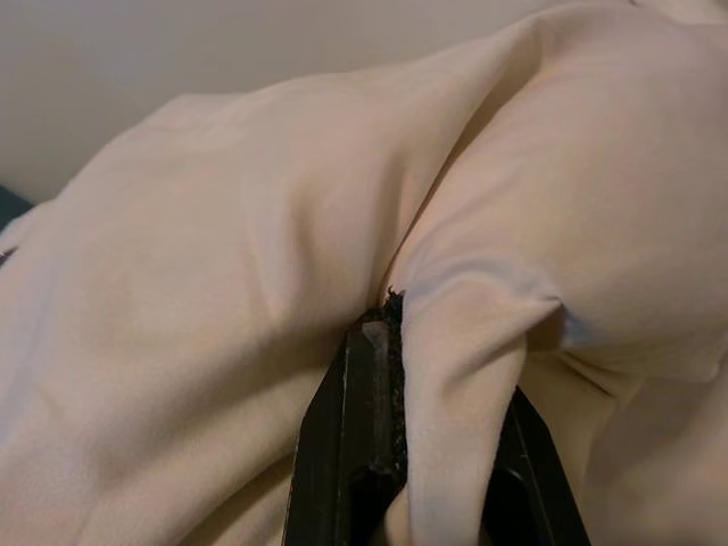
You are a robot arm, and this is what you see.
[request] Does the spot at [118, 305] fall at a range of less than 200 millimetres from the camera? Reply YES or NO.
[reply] YES.
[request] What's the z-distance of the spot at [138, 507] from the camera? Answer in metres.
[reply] 0.07 metres.
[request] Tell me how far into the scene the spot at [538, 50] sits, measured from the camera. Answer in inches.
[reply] 4 inches.
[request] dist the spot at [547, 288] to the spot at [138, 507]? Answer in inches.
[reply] 3 inches.
